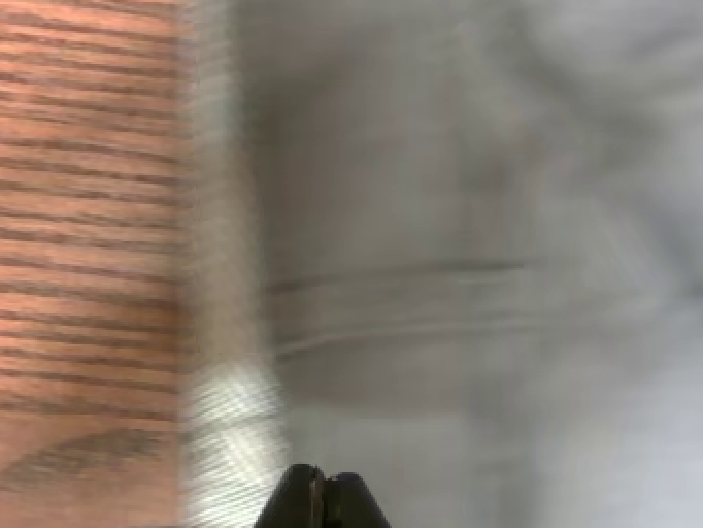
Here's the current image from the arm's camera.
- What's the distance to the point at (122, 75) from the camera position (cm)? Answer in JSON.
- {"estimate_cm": 12}
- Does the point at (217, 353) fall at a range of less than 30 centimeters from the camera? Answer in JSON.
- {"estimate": true}
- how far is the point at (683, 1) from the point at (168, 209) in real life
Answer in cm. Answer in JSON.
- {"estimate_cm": 11}
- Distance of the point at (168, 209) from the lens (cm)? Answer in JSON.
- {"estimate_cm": 13}
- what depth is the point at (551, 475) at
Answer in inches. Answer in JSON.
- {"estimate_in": 5}
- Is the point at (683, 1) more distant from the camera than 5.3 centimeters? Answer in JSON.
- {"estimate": true}
